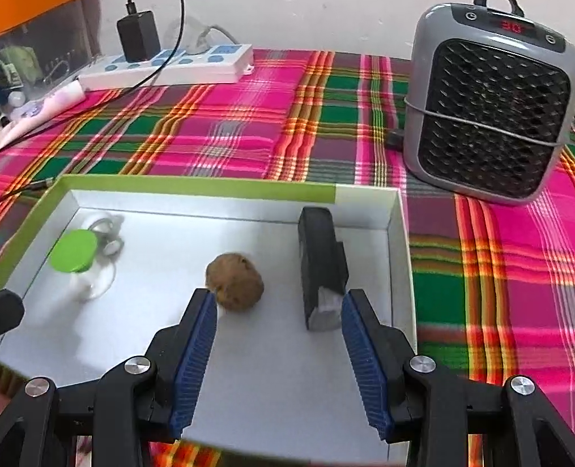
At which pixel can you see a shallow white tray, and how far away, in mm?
(397, 261), 181 mm

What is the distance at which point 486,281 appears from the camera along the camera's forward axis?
186 mm

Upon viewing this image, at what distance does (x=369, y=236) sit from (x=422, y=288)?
47 mm

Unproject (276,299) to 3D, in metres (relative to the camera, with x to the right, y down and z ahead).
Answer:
(-0.006, 0.036, 0.188)

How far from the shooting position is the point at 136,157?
0.286 meters

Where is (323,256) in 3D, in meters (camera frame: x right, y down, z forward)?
(0.018, 0.012, 0.173)

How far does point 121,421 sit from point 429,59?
220 millimetres

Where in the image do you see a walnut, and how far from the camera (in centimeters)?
[233,281], 16.9 centimeters

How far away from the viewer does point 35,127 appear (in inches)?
13.75

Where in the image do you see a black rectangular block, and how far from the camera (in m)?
[319,266], 0.168 m

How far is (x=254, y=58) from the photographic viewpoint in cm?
42.8

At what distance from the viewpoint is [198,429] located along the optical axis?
14.1cm

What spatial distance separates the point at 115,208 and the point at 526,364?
0.943ft

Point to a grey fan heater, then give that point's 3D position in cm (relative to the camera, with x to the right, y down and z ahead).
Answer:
[494,103], at (12.6, -7.5, 17.2)

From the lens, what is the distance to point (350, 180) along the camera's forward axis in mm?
248

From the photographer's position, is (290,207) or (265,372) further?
(290,207)

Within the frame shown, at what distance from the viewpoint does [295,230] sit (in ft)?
0.718

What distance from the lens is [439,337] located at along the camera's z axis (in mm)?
167

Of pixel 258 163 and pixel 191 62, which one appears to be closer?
pixel 258 163

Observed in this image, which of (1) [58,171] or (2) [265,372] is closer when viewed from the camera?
(2) [265,372]

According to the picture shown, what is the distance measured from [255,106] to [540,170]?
10.46 inches
